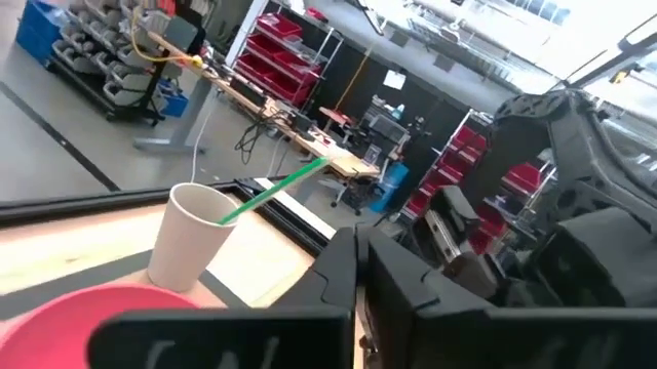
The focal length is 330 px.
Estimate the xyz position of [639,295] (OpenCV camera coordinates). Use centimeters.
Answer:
(13.3, 4.7, 14.3)

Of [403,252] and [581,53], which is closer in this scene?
[403,252]

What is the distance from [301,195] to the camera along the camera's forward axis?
3.000 meters

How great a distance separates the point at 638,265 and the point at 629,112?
448.6cm

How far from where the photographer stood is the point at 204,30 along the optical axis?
2.401 metres

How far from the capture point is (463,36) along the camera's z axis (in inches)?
166.87

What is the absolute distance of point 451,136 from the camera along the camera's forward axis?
166.99 inches

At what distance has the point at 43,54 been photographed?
291.3 cm

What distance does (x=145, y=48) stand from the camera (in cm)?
258.3

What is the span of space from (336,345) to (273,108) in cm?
220.9

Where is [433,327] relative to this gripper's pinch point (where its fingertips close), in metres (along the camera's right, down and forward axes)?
(0.006, 0.003, -0.057)

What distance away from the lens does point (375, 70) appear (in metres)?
4.546

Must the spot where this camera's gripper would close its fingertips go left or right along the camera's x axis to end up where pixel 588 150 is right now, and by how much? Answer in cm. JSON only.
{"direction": "right", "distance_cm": 22.5}

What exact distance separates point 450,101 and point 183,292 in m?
4.448

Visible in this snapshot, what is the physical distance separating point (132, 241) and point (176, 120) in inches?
131.05

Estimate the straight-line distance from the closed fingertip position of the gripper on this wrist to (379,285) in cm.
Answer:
2.8

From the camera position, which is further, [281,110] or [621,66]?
[621,66]

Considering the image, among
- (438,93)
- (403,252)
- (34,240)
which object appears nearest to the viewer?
(403,252)

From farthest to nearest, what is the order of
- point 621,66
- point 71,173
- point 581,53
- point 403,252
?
point 581,53 → point 621,66 → point 71,173 → point 403,252

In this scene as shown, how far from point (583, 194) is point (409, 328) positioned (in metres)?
0.267

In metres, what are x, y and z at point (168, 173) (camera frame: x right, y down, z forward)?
(-1.218, -0.103, 2.481)

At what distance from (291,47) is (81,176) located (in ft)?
11.277

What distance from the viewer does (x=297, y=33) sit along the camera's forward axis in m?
4.703

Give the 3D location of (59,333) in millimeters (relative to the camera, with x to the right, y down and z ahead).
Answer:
(-190, 102, 230)

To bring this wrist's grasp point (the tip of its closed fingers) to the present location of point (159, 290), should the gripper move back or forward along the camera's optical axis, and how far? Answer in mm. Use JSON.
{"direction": "forward", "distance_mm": 171}

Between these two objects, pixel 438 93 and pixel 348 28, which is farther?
pixel 348 28

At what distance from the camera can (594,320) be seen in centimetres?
3.4
